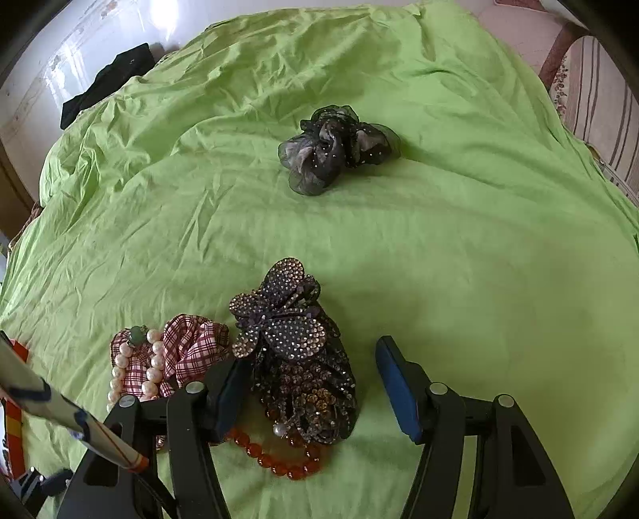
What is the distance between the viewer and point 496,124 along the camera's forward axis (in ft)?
0.507

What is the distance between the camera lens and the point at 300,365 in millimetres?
91

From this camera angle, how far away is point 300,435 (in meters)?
0.100

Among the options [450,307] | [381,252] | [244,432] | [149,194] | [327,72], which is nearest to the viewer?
[244,432]

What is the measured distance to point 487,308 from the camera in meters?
0.115

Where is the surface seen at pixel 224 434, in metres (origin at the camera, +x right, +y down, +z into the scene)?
(-0.029, 0.050, 0.061)

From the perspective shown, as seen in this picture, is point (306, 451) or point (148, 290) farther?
point (148, 290)

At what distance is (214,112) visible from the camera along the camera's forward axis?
247mm

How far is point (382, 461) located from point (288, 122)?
0.318 meters

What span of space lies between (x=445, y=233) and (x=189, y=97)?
1.098ft

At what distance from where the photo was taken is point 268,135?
0.804ft

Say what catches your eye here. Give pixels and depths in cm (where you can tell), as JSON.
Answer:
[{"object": "pearl strand", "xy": [152, 375]}, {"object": "rhinestone butterfly clip", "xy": [288, 331], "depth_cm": 9.2}, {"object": "amber bead bracelet", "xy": [280, 459]}, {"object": "dark sheer scrunchie", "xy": [336, 148], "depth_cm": 16.7}, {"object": "plaid scrunchie", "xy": [192, 347], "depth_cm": 11.2}]

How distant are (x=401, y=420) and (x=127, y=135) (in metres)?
0.460

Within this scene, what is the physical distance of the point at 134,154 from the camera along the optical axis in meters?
0.268

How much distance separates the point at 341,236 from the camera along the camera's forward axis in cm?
16.6

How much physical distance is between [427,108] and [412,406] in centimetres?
25.8

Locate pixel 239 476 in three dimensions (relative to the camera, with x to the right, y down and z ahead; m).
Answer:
(-0.038, 0.102, 0.089)

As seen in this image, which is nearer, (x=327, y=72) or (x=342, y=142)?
(x=342, y=142)
